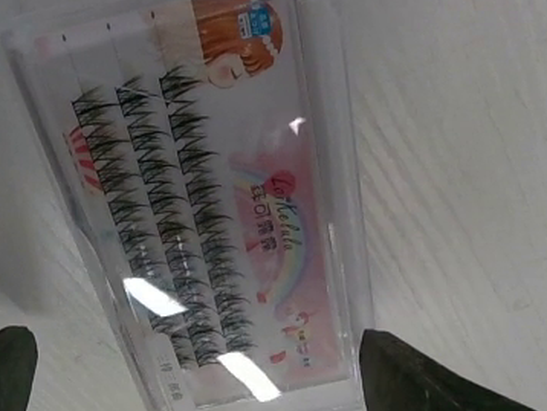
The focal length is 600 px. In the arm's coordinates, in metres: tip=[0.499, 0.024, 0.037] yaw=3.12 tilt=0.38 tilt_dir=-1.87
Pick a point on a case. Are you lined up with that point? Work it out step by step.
Case: at (188, 103)
Spot straight below the gripper: (191, 310)
Offset right in the picture ~ 0.001 m
Offset up in the picture ~ 0.056 m
Picture right, in the arm's axes = (cos(yaw), sin(yaw)) = (cos(3.12), sin(3.12)) = (-1.000, 0.022)
Picture up, in the arm's axes = (-sin(yaw), cos(yaw)) = (-0.022, -1.000)
Move = offset right * picture right + offset up * picture up = 0.001 * (-1.000, 0.022) + 0.056 * (-0.022, -1.000) = (-0.002, -0.056) m
New position = tip + move = (0.499, 0.024) + (-0.002, -0.056) = (0.497, -0.032) m
Distance to move = sqrt((-0.002)**2 + (-0.056)**2) = 0.056 m
Lined up (within 0.02 m)? 0.056 >= 0.02, so no
